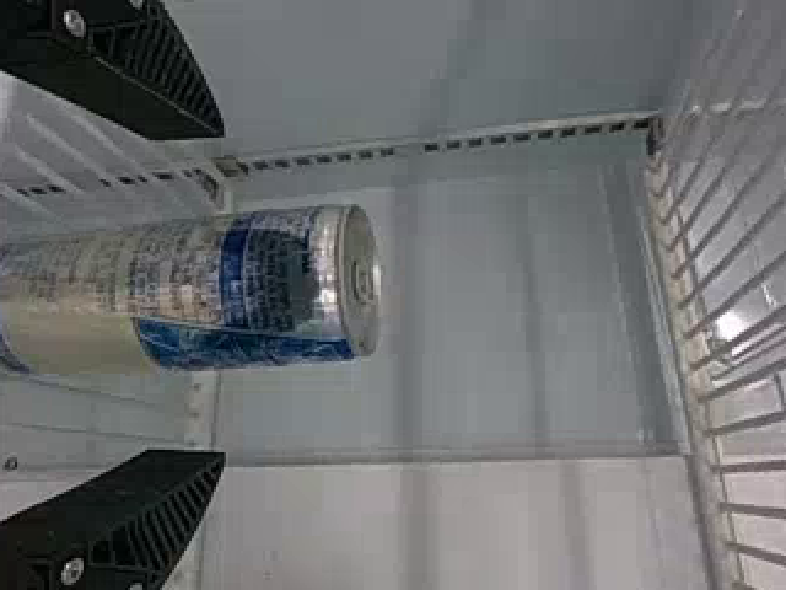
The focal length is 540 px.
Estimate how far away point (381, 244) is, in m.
0.356
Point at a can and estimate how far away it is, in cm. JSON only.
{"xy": [232, 291], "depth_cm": 15.9}
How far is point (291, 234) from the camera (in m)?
0.162
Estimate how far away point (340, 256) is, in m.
0.160
